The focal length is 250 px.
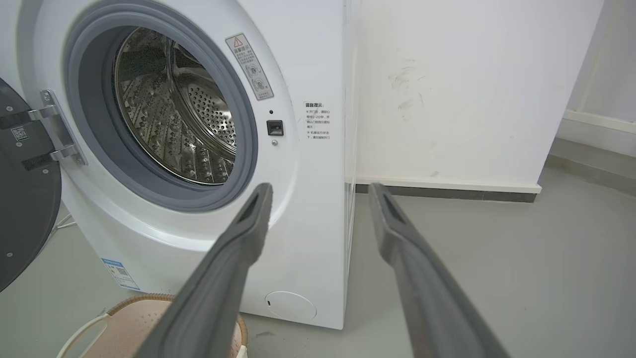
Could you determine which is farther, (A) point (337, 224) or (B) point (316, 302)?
(B) point (316, 302)

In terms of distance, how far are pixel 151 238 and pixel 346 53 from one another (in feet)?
1.671

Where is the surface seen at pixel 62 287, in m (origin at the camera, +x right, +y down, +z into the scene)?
(-0.758, 0.335, 0.692)

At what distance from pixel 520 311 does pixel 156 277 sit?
2.872 ft

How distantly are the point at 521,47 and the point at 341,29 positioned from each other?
2.452ft

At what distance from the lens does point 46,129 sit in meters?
0.405

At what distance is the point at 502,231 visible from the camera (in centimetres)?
79.2

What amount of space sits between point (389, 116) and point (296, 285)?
0.647m

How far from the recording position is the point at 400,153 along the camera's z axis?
92.1 cm

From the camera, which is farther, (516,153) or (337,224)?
(516,153)

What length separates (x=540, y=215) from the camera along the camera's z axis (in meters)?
0.840

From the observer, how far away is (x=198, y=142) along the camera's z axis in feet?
2.406

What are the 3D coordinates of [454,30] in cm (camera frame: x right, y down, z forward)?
(40.5, -42.4, 69.9)

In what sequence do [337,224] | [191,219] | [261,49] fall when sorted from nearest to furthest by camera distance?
[261,49]
[337,224]
[191,219]

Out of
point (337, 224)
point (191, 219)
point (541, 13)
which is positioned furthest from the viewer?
point (541, 13)

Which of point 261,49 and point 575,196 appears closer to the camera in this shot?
point 261,49

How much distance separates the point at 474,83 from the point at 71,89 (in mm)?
980

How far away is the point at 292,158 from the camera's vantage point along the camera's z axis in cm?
35.3

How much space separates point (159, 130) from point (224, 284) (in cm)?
73.4

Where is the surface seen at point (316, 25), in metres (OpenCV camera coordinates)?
(0.000, -0.158, 0.255)

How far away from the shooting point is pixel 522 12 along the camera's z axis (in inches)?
25.26

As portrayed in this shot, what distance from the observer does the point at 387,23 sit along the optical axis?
72.5 centimetres

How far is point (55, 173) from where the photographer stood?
419 mm
